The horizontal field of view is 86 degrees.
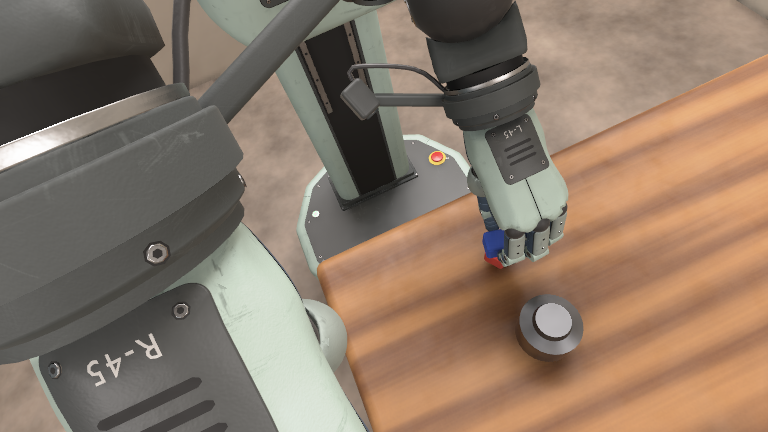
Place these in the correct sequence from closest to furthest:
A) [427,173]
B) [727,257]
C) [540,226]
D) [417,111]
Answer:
[540,226] < [727,257] < [427,173] < [417,111]

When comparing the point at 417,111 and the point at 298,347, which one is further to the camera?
the point at 417,111

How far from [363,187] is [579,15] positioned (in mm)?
1254

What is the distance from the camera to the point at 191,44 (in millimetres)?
1712

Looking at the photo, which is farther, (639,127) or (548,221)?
(639,127)

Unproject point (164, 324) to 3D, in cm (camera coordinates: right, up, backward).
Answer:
(-4.0, -2.0, -7.5)

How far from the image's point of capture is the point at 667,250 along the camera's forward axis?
372 mm

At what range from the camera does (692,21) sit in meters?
1.544

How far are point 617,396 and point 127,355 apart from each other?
1.185ft

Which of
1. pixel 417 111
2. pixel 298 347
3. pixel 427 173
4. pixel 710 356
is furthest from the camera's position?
pixel 417 111

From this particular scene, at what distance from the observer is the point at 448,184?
1.107 metres

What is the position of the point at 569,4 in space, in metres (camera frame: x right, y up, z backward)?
(0.766, 0.874, -1.700)

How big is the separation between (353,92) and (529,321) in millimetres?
223

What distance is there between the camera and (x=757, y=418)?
0.996 ft

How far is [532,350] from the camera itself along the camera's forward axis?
0.332 metres

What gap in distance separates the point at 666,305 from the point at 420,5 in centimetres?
31.5

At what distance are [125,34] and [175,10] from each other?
0.94 inches

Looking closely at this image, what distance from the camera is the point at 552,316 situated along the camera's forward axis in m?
0.319

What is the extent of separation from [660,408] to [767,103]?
338 millimetres

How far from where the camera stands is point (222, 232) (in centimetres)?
8.1

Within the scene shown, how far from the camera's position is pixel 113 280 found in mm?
64

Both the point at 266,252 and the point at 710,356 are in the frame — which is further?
the point at 710,356

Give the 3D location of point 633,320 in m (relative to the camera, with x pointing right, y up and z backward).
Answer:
(0.212, -0.089, -0.349)
